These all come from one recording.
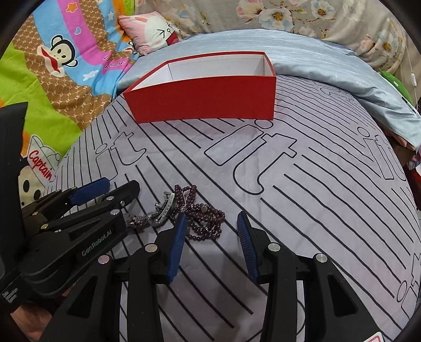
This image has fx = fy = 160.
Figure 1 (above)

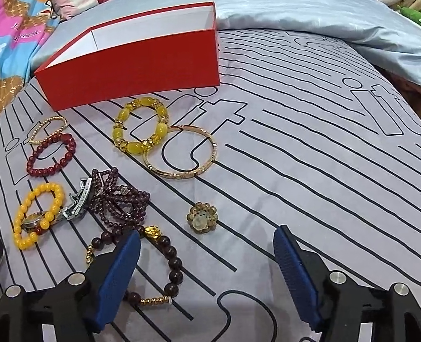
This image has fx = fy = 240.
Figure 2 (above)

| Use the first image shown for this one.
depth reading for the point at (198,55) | 11.5 in |
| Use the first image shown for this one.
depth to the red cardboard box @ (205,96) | 7.7 in |
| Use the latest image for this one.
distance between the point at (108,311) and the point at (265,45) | 14.3 in |
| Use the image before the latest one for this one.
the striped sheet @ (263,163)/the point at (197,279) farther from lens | the striped sheet @ (263,163) |
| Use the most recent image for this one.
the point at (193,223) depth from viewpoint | 5.6 in |
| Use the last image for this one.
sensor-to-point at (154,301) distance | 4.5 in |
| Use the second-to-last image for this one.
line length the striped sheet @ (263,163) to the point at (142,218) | 5.3 in |
